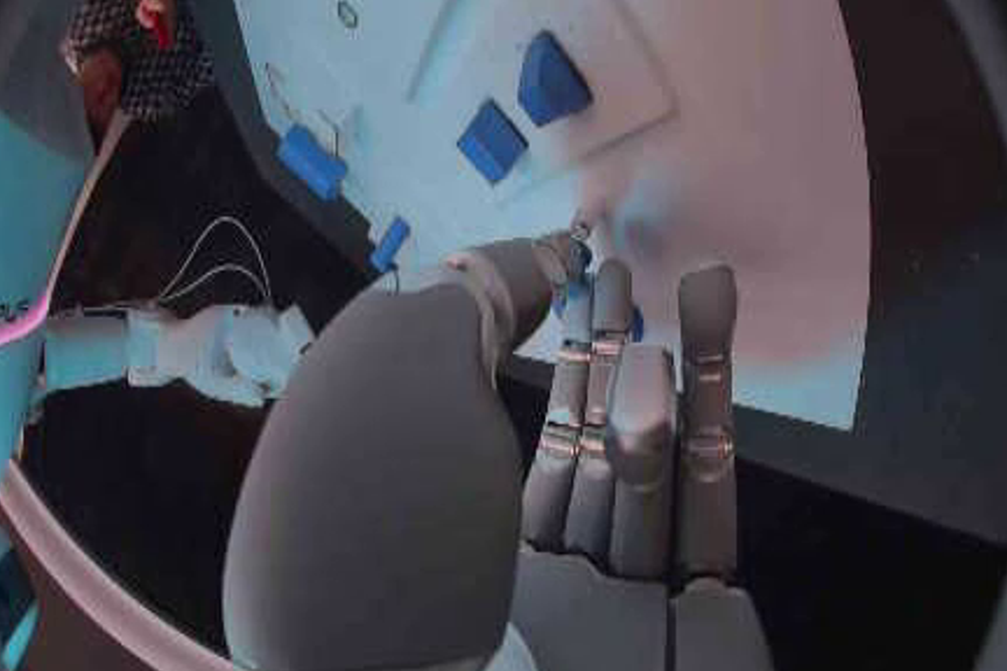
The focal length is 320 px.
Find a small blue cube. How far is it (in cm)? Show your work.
Pixel: (493, 143)
Edge pixels: (471, 122), (514, 164)
Size in pixels = √((514 − 471)² + (164 − 122)²) = 60 px
Actual size ≈ 2.2 cm
Distance from the camera = focal length × actual size ÷ size in pixels = 320 × 2.2 ÷ 60 = 11.7 cm
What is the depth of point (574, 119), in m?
0.10
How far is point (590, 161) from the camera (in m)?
0.12
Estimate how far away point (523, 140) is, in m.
0.12
